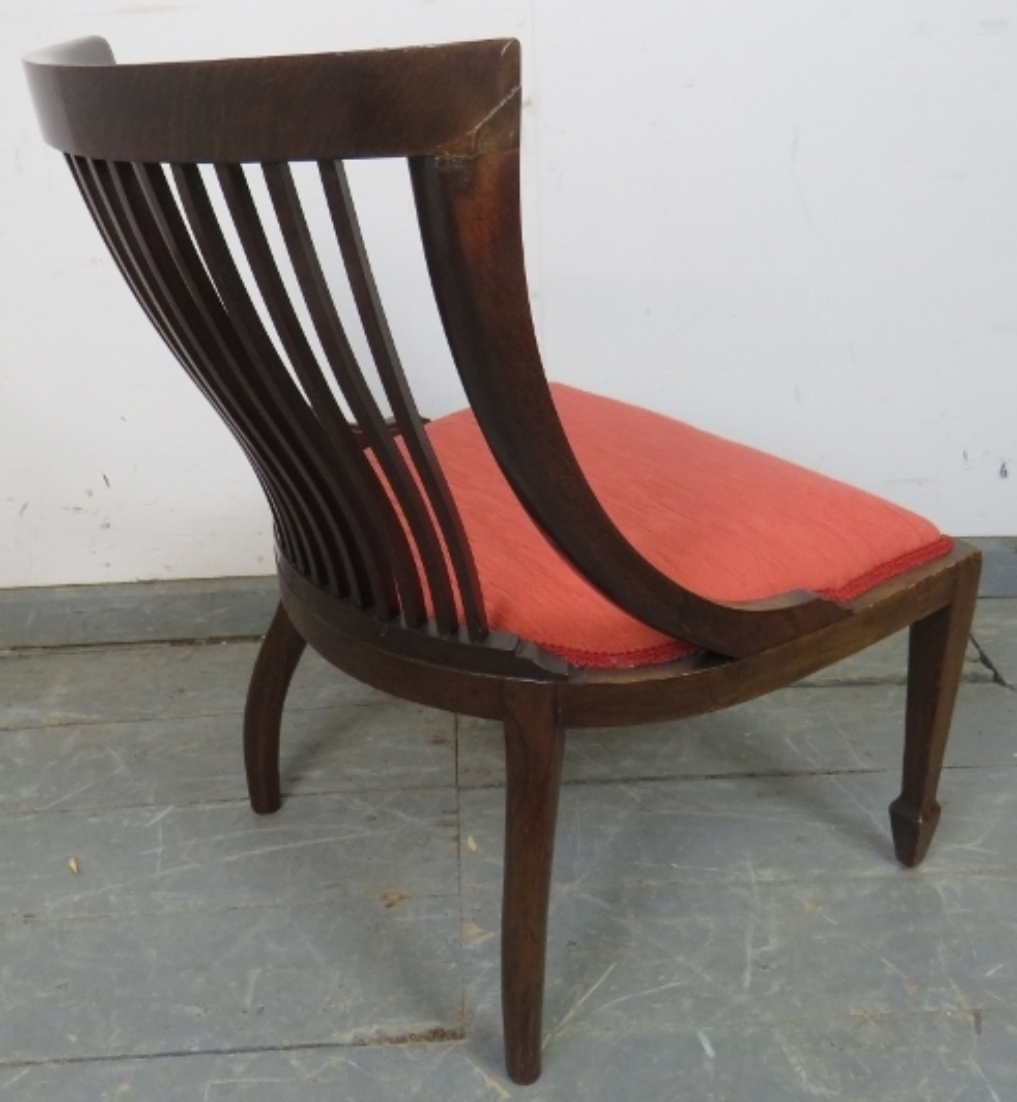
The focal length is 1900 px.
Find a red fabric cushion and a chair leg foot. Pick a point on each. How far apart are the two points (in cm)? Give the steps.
Red fabric cushion: pixel (672, 527), depth ≈ 159.0 cm
Chair leg foot: pixel (527, 868), depth ≈ 156.6 cm
Gap across the image ≈ 30.7 cm
Depth gap = 159.0 - 156.6 = 2.4 cm
Total distance = √(gap across the image² + depth gap²) = √(30.7² + 2.4²) = 30.8 cm
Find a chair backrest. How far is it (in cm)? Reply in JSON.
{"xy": [280, 380], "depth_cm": 137.0}
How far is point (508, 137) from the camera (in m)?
1.197
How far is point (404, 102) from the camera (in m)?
1.187
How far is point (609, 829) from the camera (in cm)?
196.3
